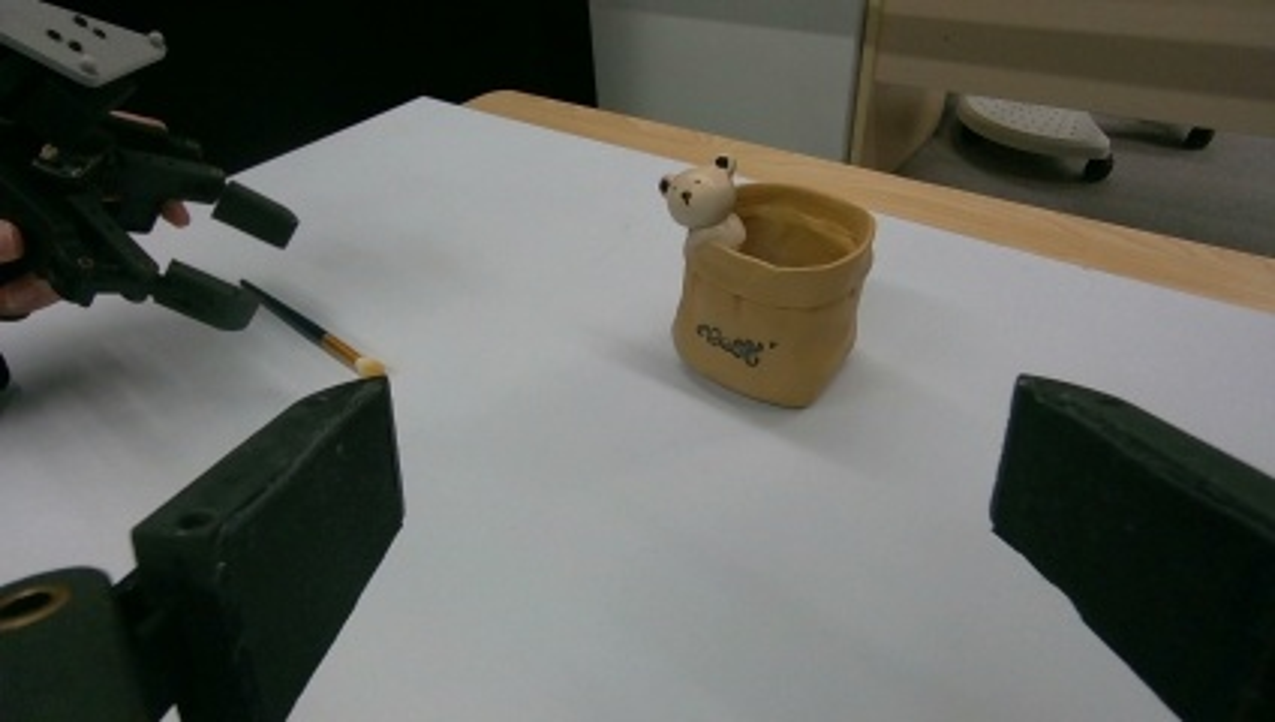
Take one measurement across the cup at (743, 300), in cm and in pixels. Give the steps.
True span ≈ 9.4 cm
Endpoints: (716, 383), (782, 186)
Span in the image = √((782 - 716)² + (383 - 186)²) = 208 px
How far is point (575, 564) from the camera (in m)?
0.24
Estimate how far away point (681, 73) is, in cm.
165.2
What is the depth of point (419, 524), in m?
0.26
